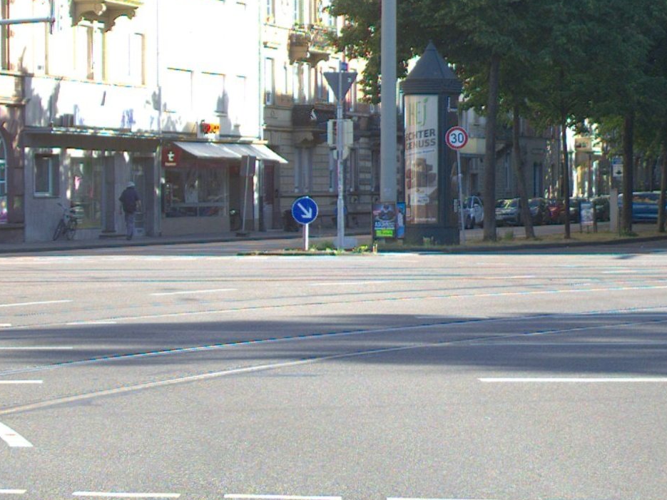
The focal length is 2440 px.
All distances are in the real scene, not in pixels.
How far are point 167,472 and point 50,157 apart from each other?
216ft

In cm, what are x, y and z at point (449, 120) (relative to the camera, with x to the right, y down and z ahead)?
(307, -344, 6494)

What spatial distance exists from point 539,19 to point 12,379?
52.6 m

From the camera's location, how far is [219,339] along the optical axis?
20559mm

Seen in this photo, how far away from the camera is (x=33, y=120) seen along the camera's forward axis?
75939 millimetres

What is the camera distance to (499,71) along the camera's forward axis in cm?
7469

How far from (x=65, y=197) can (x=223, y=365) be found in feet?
199

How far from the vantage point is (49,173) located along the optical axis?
76924 millimetres

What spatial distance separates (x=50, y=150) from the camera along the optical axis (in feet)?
252

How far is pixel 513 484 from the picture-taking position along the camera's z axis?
11.5 meters

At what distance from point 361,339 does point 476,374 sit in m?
3.37

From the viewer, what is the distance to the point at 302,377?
1694 cm

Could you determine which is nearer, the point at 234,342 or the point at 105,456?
the point at 105,456

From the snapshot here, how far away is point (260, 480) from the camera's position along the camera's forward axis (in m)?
11.6

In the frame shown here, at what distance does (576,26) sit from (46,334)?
47944 millimetres

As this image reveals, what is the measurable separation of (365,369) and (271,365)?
2.56 ft

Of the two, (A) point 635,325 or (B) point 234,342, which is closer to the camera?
(B) point 234,342

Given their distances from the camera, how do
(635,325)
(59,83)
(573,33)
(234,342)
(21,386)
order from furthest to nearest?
1. (59,83)
2. (573,33)
3. (635,325)
4. (234,342)
5. (21,386)

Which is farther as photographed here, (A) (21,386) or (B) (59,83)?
(B) (59,83)

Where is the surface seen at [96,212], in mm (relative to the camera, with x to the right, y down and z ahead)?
(-7719, -1209, 79814)

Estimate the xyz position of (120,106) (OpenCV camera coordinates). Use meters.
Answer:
(-6.95, -4.65, 79.85)

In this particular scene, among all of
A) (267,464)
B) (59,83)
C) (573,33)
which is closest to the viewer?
(267,464)

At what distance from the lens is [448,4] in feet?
223
